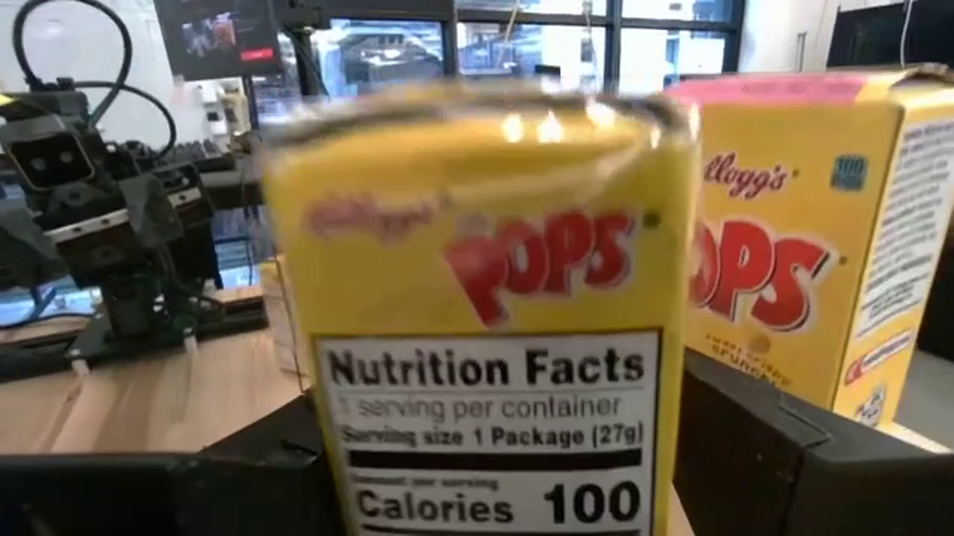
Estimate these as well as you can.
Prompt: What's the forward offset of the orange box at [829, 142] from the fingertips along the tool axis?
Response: About 1.4cm along the axis.

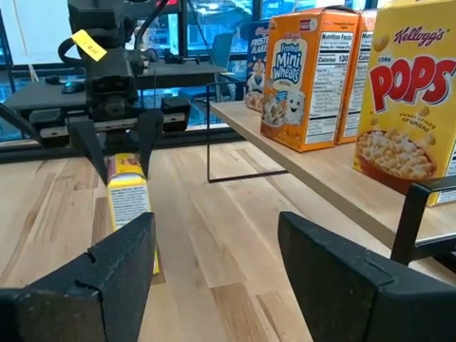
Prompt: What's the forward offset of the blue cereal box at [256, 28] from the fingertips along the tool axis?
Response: About 37.4cm along the axis.

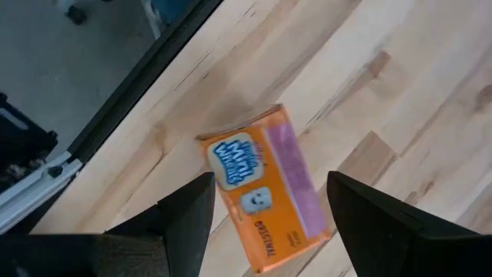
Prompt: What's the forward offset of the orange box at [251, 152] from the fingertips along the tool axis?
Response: About 0.8cm along the axis.

